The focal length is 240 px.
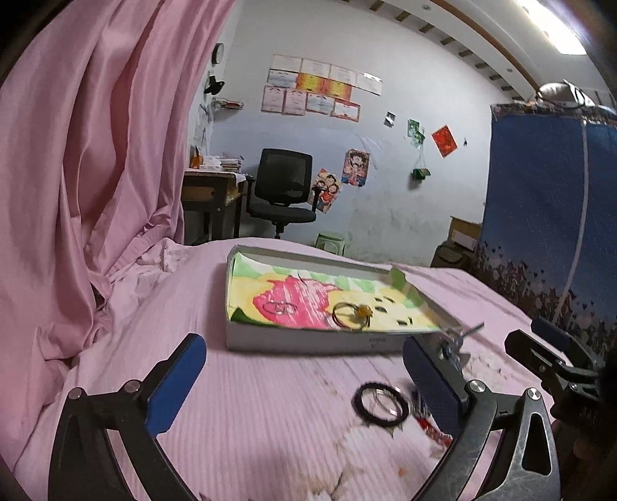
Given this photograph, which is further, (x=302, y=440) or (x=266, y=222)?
(x=266, y=222)

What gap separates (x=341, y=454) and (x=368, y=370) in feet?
0.375

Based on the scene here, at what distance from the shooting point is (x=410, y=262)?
259.0 cm

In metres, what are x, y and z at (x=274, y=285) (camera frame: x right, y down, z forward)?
(-0.047, 0.026, 0.368)

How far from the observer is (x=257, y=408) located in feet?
0.490

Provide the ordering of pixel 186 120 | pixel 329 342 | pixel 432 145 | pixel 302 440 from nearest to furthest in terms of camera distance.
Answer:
pixel 302 440
pixel 329 342
pixel 186 120
pixel 432 145

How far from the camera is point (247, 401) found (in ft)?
0.507

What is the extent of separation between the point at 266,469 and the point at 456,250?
1771 mm

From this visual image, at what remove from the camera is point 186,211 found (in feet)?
3.261

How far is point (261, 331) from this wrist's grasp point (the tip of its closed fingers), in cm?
8.9

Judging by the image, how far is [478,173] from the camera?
2.325 metres

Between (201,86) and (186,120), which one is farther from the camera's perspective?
(201,86)

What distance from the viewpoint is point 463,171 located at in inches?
89.97

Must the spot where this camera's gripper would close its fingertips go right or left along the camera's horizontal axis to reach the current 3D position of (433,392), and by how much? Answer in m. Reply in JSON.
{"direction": "right", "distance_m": 0.047}

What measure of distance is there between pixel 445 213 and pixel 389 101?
1.456 metres

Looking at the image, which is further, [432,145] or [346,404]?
[432,145]

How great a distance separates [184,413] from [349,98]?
2.517 metres

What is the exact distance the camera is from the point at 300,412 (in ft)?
0.501

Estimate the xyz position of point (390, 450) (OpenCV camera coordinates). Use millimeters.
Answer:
(60, 127, 122)

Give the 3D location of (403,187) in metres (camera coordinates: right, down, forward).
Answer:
(1.042, -0.860, 2.255)

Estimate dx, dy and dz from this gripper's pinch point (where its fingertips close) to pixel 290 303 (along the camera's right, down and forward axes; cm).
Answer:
(-1.9, 1.4, 19.9)

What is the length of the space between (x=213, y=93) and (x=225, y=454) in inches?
75.19

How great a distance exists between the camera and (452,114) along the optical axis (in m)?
2.014

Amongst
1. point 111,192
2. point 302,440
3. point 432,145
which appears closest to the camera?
point 302,440

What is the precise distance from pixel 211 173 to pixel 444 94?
2.890 metres

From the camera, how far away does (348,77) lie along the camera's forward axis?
1756 mm

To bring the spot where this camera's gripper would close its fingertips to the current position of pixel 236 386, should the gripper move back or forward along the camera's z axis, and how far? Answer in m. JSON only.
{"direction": "forward", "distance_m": 0.037}
